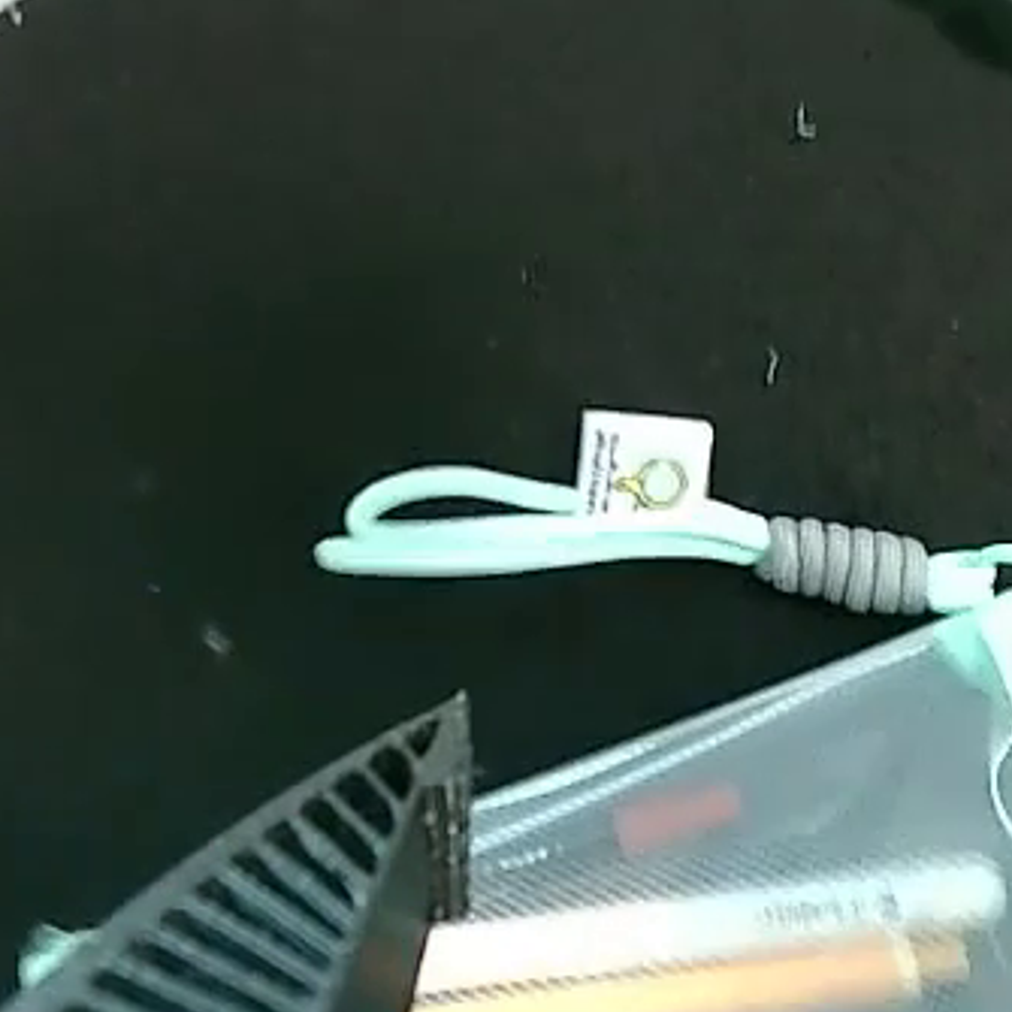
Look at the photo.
1. I'm curious how wide the white tag at (644, 460) is. (Unit: cm) Number only.
3.1
2. What depth would a depth sensor at the camera report for the white tag at (644, 460)? (Unit: cm) Number only.
31.4
